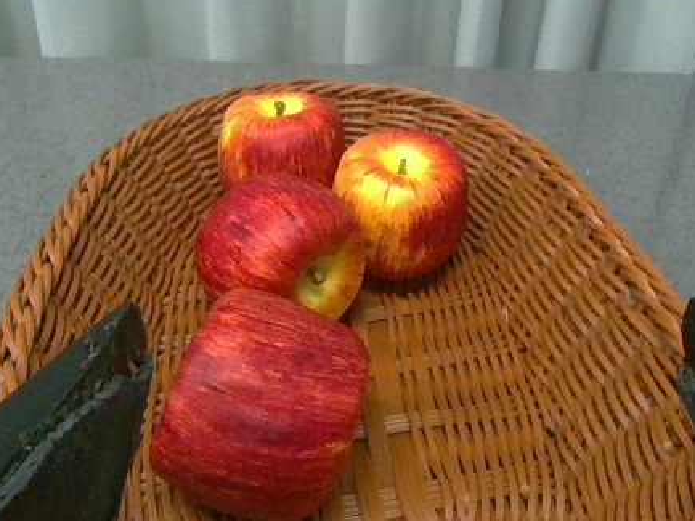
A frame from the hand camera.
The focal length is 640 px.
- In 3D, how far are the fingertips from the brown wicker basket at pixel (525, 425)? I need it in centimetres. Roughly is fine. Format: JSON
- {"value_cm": 18}
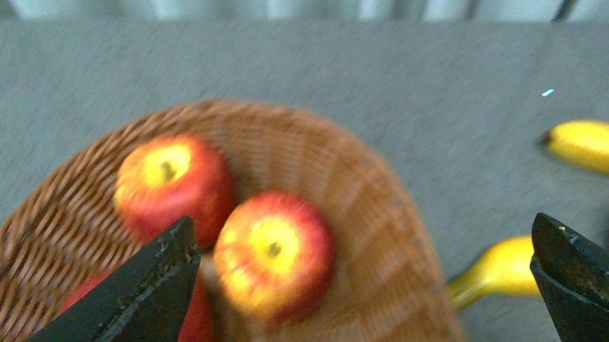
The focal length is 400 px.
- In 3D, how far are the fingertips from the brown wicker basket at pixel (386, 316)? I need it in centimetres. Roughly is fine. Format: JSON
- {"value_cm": 15}
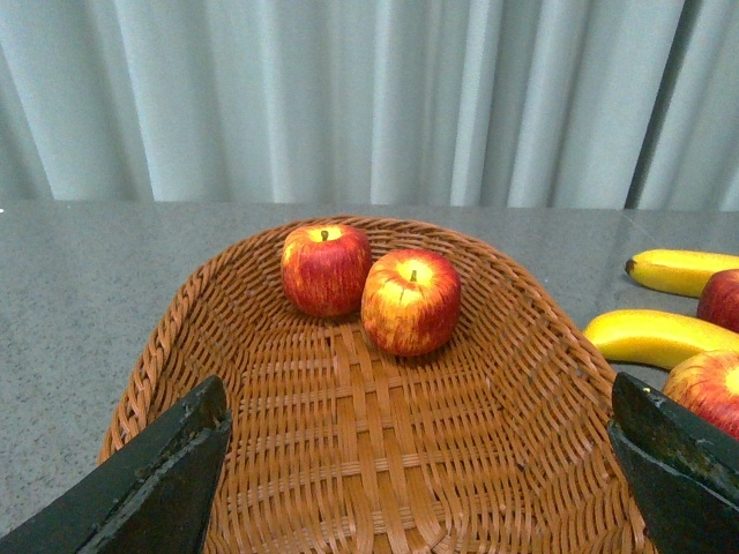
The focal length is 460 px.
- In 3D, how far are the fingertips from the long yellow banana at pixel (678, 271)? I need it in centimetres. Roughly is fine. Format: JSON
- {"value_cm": 42}
